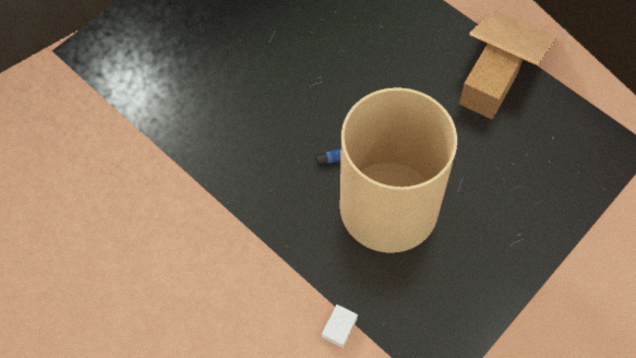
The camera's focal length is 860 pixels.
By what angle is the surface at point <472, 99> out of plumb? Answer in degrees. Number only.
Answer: 0
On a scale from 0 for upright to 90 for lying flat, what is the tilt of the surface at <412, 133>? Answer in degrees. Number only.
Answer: 0
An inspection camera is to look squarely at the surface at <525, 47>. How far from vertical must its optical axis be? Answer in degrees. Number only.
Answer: 34
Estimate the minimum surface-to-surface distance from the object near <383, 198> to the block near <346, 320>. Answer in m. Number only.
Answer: 0.075
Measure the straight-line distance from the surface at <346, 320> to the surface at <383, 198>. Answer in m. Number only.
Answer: 0.150
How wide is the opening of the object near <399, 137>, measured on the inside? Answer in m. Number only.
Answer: 0.103
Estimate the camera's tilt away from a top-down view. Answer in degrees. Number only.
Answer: 26
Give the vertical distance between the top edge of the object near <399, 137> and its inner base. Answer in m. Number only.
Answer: 0.155
